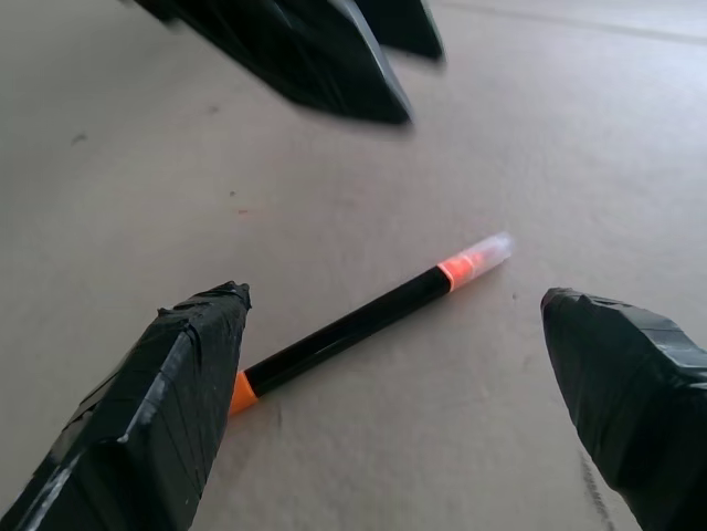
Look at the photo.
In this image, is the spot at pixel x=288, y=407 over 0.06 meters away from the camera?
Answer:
yes
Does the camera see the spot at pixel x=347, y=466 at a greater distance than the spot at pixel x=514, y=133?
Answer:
no
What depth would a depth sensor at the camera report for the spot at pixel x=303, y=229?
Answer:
about 0.181 meters
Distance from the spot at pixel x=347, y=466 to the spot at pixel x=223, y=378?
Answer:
about 0.064 meters
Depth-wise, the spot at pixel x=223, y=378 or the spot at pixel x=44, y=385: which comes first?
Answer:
the spot at pixel x=223, y=378
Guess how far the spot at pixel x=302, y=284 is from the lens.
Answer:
about 0.166 meters
